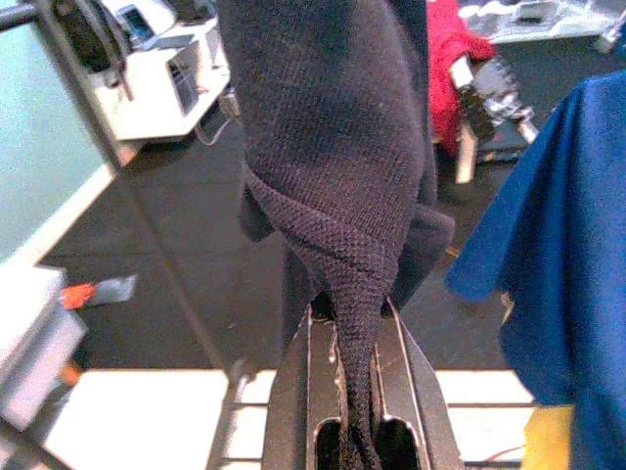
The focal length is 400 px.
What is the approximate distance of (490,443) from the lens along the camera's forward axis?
80.3 cm

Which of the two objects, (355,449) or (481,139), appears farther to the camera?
(481,139)

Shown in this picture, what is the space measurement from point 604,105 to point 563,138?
0.118 ft

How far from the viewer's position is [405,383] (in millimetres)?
71

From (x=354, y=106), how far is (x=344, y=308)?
0.045 m

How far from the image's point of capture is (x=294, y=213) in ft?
0.294

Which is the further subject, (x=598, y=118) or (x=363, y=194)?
(x=598, y=118)

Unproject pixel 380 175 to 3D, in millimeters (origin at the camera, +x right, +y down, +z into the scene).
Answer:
(14, -13, 92)

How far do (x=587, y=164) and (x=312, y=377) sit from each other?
0.349 meters

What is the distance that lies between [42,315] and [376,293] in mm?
961

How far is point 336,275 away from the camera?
0.279 feet

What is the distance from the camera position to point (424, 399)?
0.225 ft

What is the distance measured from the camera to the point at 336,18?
85 mm

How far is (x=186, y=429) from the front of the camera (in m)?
0.899

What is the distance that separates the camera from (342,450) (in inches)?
2.74

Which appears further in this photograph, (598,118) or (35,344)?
(35,344)

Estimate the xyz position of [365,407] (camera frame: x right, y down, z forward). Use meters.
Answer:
(0.009, 0.032, 0.072)

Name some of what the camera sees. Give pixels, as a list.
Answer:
- pale green wall [39, 147]
